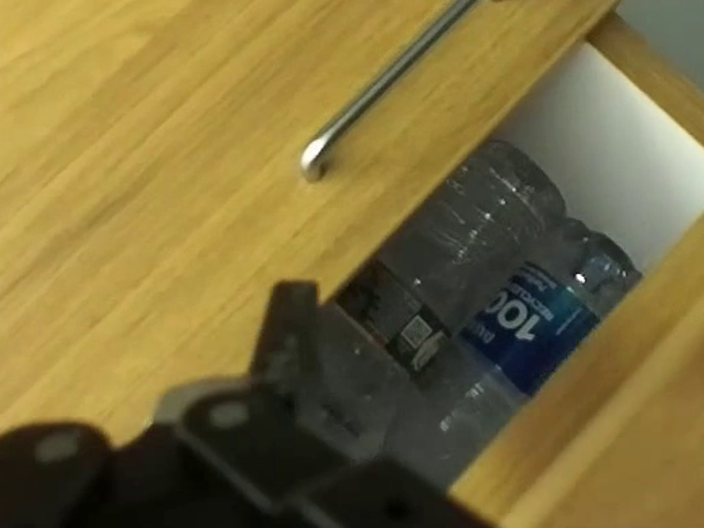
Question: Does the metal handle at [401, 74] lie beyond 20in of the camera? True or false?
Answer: False.

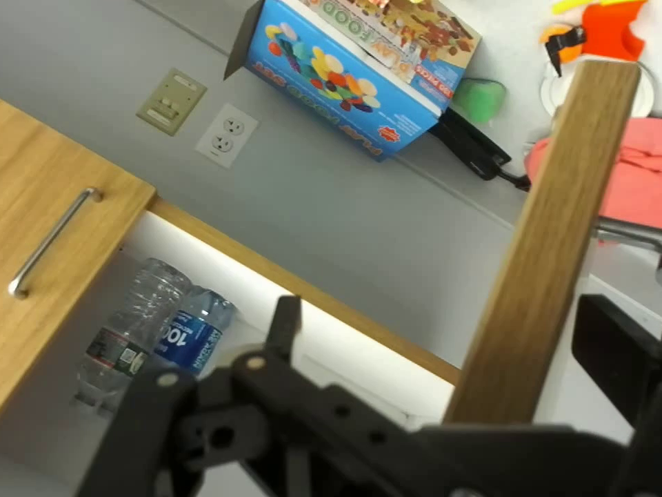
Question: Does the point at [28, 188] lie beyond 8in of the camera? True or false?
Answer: True.

